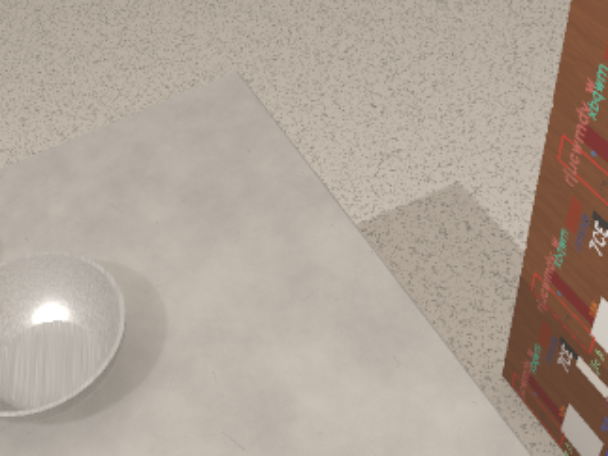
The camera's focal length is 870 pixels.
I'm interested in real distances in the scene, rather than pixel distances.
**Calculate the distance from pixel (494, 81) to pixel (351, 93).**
0.3 m

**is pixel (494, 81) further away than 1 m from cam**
Yep

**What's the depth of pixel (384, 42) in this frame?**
1.9 m

